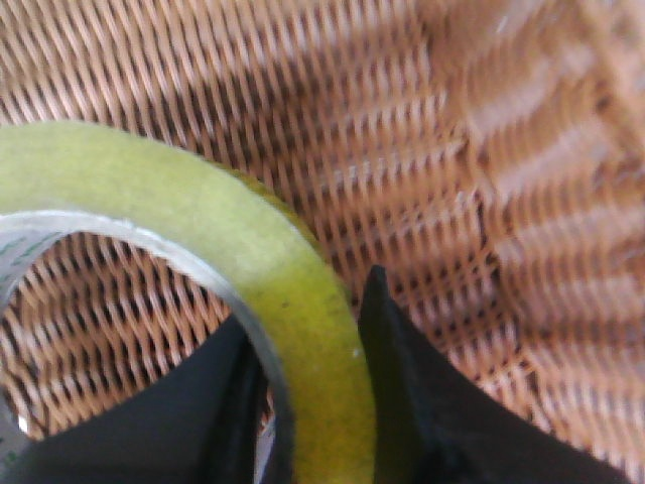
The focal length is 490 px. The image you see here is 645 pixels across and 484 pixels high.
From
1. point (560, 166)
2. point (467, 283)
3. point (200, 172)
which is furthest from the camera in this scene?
point (467, 283)

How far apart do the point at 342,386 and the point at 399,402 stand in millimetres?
14

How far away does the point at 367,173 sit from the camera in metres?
0.172

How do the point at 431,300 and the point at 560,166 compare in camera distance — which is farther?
the point at 431,300

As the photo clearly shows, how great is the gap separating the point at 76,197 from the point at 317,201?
0.318 feet

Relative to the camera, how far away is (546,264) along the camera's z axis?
150 mm

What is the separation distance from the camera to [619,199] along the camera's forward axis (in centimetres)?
12.3

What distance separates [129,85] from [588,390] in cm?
18.0

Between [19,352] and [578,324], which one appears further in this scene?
[19,352]

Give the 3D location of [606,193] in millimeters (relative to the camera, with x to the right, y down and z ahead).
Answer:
(71, -7, 125)

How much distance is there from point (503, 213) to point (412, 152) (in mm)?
36

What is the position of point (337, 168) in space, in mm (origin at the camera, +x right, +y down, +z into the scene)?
(5, -18, 173)

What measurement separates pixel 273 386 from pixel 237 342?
1.1 cm

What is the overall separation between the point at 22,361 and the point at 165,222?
0.131 metres

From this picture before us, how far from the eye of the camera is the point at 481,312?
169 millimetres

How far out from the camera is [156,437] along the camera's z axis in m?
0.062

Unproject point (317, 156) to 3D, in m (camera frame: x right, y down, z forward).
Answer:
(-0.002, -0.022, 0.174)

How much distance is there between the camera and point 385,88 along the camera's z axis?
0.172m

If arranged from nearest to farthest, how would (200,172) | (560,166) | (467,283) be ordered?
(200,172)
(560,166)
(467,283)

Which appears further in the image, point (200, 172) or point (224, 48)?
point (224, 48)

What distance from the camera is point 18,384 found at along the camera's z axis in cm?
17.6

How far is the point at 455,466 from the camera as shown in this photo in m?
0.060

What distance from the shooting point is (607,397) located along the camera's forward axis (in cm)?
14.2
